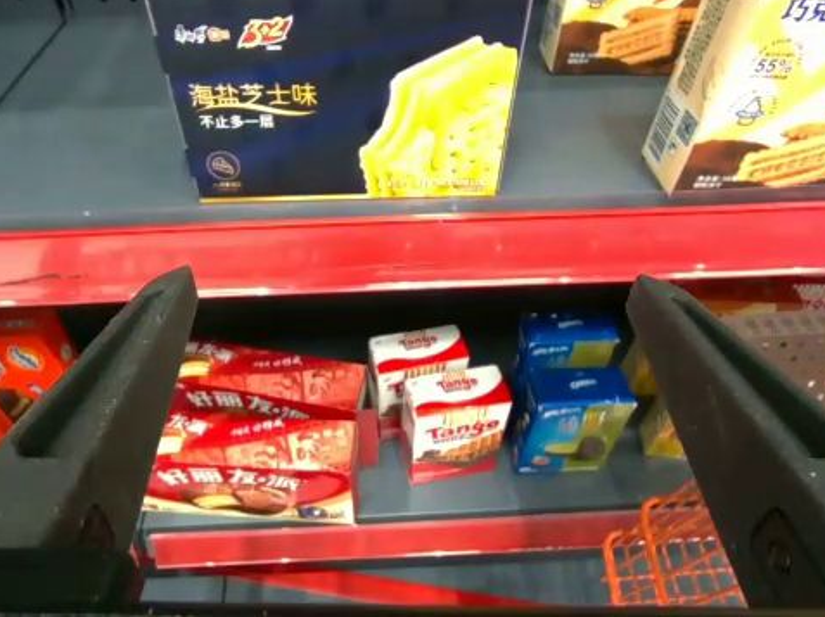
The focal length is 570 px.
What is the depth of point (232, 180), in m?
0.30
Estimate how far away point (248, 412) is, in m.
0.56
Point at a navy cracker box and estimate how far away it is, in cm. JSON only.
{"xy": [336, 90], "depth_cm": 26.9}
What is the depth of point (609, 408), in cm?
51.5
